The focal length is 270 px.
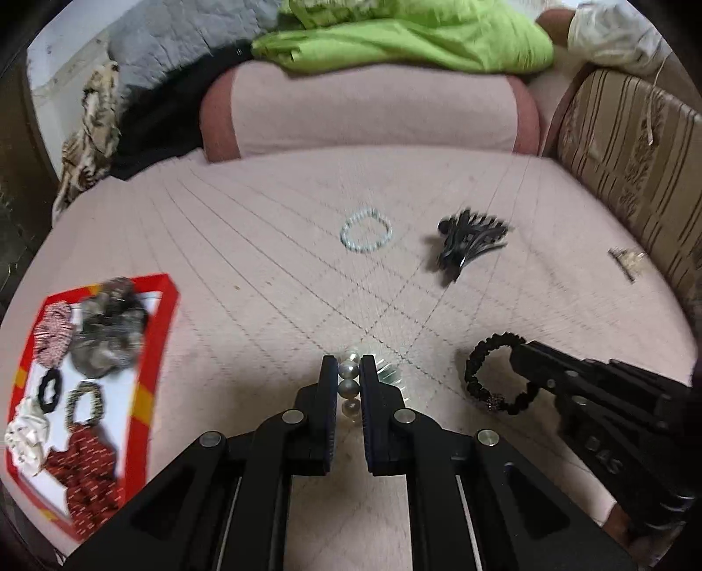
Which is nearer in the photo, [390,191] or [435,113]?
[390,191]

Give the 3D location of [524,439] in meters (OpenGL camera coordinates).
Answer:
(0.125, -0.104, -0.143)

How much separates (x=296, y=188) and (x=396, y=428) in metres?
0.35

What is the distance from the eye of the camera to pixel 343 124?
460 millimetres

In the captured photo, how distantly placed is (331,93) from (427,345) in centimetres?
48.8

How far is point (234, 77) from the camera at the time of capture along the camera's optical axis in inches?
15.85

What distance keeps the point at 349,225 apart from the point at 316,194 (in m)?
0.08

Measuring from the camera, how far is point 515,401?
0.15 meters

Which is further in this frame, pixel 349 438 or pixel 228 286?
pixel 228 286

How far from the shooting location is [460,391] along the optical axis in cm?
17.4

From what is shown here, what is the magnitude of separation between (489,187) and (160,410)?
1.601 feet

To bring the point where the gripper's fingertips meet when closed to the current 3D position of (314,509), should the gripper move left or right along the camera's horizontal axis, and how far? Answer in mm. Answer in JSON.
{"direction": "left", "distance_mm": 21}

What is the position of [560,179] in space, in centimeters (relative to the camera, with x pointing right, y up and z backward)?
(45.2, 24.4, -41.1)

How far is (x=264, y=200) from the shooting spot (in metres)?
0.34

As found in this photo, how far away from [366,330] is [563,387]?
0.15 meters

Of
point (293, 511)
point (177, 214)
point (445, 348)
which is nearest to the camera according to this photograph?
point (293, 511)

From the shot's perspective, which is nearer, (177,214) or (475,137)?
(177,214)

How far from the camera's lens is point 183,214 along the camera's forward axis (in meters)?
0.34

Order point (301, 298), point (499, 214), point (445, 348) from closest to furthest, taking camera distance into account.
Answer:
point (445, 348), point (301, 298), point (499, 214)

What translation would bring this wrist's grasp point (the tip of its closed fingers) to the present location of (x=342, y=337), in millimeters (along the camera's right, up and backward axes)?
(-5, 1, -76)

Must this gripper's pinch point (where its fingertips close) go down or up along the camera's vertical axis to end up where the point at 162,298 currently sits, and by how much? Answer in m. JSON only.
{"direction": "up", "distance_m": 0.031}

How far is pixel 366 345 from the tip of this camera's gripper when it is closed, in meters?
0.07

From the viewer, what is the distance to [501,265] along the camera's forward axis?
255 mm

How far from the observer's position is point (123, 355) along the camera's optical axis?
0.496 feet

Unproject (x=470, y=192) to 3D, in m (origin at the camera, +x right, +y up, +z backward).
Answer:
(0.174, 0.147, -0.345)

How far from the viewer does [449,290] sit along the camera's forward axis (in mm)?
236

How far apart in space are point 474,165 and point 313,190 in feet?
0.98
